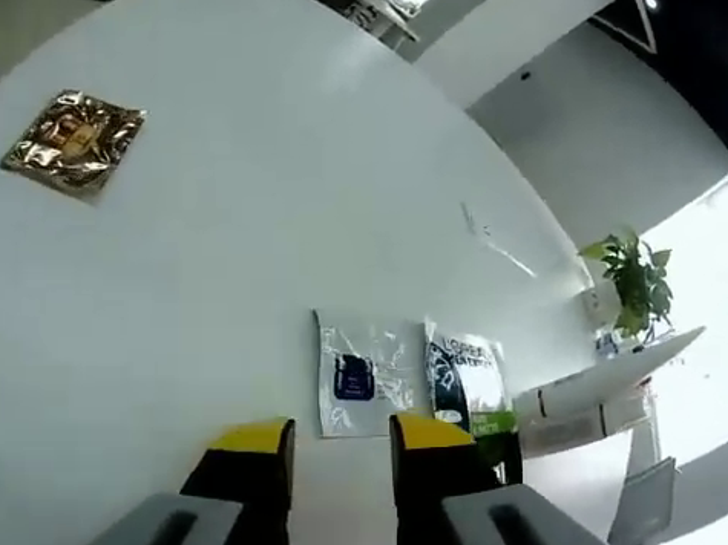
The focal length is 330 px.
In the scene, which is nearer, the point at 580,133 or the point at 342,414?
the point at 342,414

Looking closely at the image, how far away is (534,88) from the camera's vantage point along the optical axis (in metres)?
2.50

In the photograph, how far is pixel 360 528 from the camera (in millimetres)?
116

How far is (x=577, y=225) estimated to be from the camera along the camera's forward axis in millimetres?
2125

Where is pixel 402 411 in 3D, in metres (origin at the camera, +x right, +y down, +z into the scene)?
(0.022, 0.077, 0.167)

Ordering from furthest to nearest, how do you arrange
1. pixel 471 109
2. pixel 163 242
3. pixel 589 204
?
1. pixel 471 109
2. pixel 589 204
3. pixel 163 242

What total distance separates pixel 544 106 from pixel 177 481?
3361mm

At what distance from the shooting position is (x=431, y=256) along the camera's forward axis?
0.27 metres

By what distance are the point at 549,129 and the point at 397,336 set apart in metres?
3.05

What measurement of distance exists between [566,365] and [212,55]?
60.6 cm

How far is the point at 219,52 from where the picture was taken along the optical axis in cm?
20.9

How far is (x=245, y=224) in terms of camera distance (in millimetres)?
155

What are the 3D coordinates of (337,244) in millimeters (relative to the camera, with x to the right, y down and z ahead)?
(-16, -17, 196)

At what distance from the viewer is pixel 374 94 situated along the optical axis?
0.38 meters

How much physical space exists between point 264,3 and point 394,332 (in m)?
0.48

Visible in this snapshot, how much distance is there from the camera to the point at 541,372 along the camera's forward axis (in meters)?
0.34

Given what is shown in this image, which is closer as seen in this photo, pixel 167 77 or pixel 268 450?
pixel 268 450

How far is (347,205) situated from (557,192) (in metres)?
2.70

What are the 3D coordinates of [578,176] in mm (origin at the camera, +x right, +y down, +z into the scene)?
(1773, -769, 2144)

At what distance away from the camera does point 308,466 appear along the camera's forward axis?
0.12m

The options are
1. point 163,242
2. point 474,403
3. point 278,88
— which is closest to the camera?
point 163,242

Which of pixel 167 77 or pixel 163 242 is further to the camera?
pixel 167 77

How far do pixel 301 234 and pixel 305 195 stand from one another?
0.107ft
